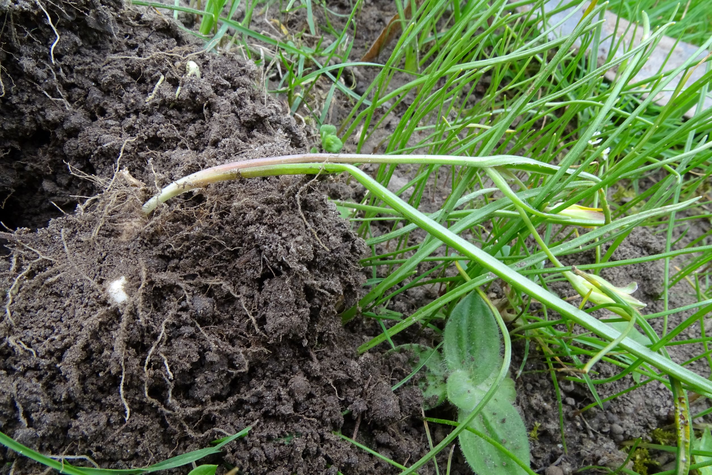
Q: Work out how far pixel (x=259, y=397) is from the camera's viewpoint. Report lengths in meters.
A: 0.154 m
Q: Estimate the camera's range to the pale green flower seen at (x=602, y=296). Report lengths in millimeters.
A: 151 mm
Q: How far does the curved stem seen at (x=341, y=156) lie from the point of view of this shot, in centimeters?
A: 16.0 cm
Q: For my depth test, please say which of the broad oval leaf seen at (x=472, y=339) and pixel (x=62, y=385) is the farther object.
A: the broad oval leaf seen at (x=472, y=339)
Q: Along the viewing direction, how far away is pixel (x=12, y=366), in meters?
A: 0.141 m
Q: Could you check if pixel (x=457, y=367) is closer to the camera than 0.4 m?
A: yes
